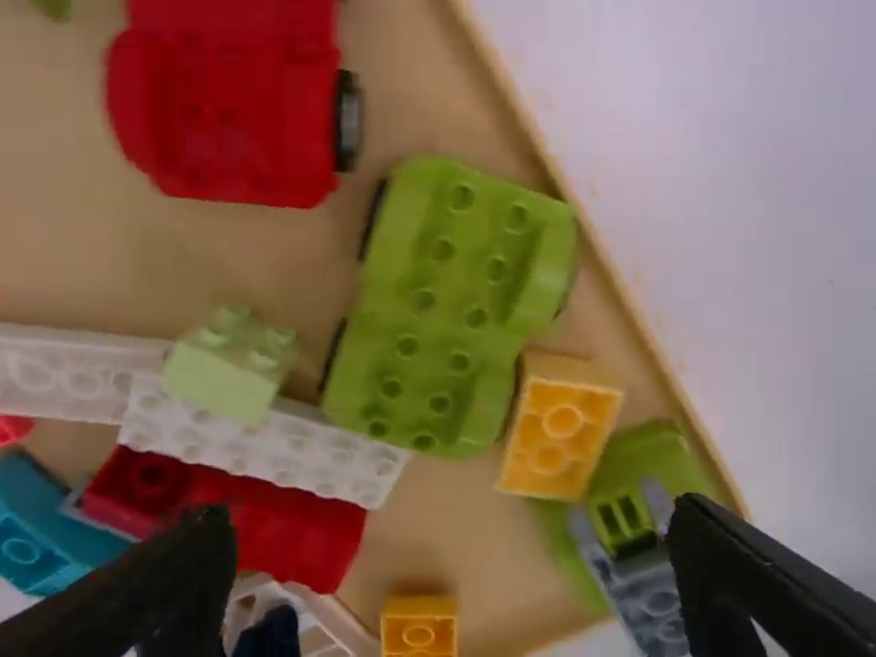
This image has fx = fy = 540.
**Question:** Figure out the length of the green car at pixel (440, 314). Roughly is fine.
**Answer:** 9 cm.

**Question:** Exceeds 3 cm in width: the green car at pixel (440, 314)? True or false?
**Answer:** True.

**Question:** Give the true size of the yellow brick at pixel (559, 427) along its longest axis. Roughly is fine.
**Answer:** 5 cm.

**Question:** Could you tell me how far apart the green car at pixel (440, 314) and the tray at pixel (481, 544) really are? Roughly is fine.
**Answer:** 12 cm.

